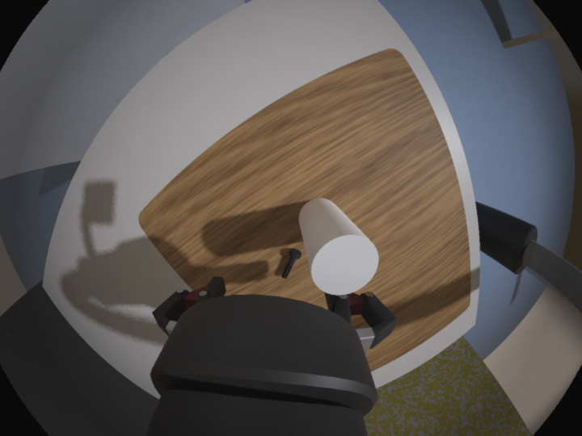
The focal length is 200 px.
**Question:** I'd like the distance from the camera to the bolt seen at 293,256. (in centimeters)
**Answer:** ~14.9 centimeters

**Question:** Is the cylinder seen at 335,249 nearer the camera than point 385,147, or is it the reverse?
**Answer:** the cylinder seen at 335,249

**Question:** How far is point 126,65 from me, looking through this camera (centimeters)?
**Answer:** ~28.6 centimeters

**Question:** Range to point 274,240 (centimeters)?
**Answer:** ~15.5 centimeters

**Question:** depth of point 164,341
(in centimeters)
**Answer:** ~19.5 centimeters

